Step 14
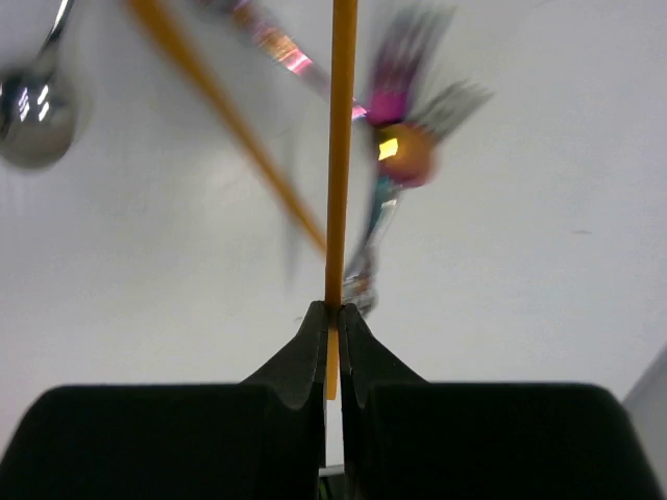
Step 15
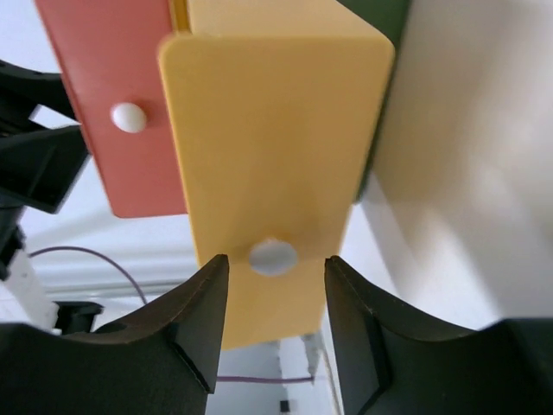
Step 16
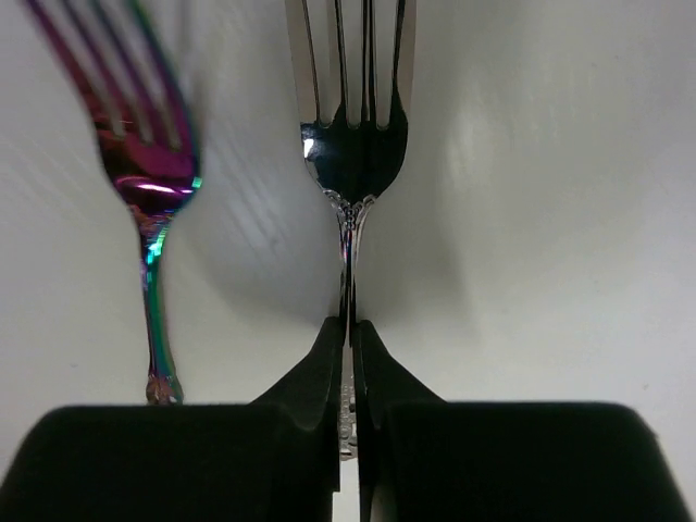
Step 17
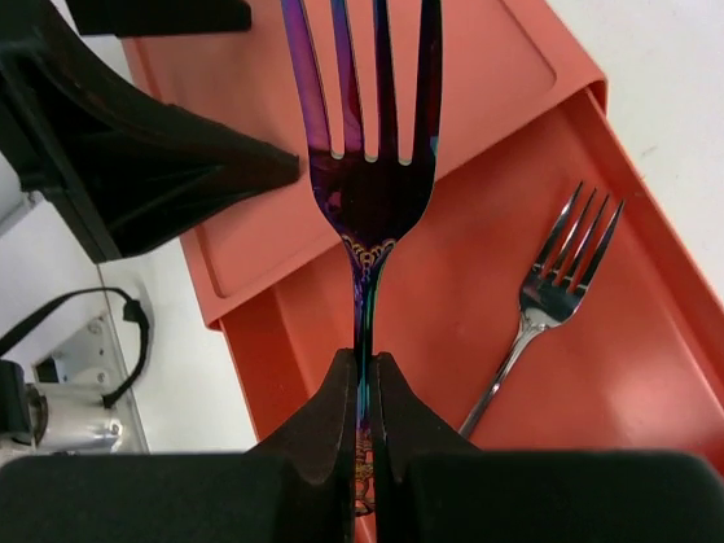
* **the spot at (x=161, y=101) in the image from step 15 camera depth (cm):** 23.0
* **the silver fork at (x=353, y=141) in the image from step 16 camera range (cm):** 10.6
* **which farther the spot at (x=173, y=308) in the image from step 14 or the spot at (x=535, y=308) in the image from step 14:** spot at (x=535, y=308) in the image from step 14
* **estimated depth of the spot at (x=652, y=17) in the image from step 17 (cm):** 38.1
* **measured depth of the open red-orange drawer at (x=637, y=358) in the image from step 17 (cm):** 21.5
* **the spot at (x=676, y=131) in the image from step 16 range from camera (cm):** 10.4
